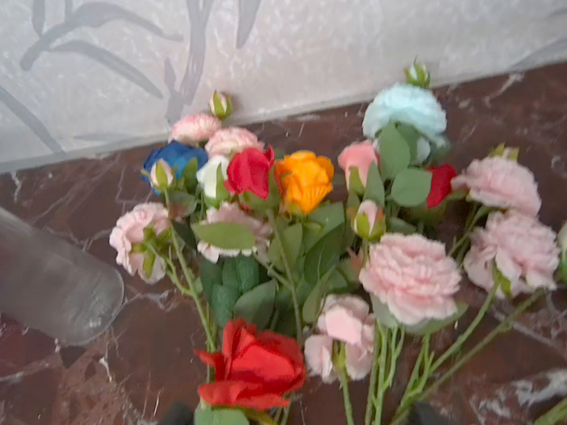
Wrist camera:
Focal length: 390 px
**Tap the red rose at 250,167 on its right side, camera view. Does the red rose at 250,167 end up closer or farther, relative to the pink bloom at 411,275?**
Farther.

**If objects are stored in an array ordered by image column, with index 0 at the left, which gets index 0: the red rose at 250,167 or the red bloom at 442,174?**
The red rose.

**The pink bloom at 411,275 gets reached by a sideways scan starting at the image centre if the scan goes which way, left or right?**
Right.

